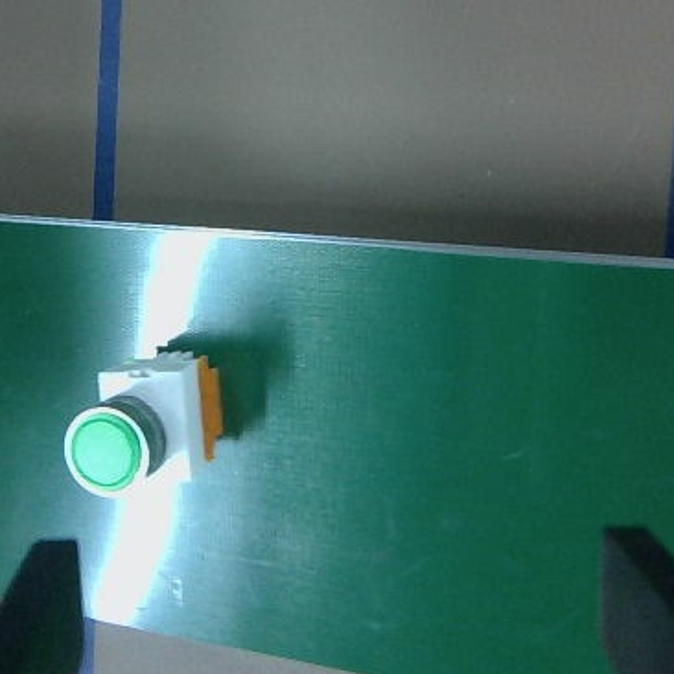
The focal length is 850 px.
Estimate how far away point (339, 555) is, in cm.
29.5
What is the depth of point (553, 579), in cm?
27.5
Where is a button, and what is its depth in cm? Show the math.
Position in the image: (131, 437)
Endpoints: (75, 420), (136, 481)
Span in pixels = sqrt((136 - 75)^2 + (481 - 420)^2) = 86 px
Real span ≈ 2.8 cm
Distance = focal length * real span / span in pixels = 850 * 2.8 / 86 = 27.7 cm
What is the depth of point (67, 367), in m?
0.324
